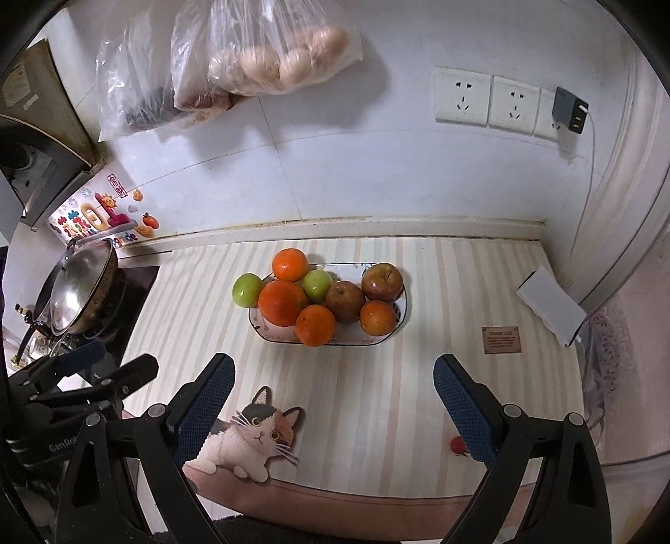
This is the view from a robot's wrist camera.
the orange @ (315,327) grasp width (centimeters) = 5.7
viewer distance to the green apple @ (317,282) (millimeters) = 421
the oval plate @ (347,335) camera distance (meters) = 0.405
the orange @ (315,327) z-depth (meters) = 0.365
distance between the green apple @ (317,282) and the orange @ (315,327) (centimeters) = 8.6
